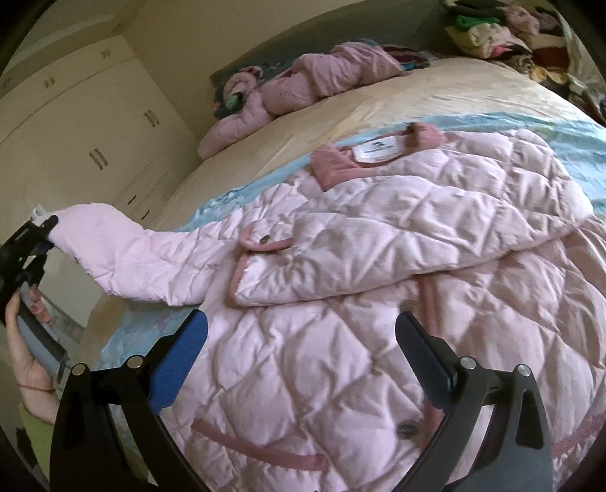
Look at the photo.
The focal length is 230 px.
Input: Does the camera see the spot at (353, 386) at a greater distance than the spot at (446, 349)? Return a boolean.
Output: True
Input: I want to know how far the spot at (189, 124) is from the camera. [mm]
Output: 2278 mm.
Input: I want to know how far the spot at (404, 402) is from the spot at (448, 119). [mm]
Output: 496 mm.
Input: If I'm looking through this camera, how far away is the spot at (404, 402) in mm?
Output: 118 mm.
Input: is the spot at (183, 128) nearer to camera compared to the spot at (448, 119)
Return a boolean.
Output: False
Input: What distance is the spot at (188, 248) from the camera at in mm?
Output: 411 mm.
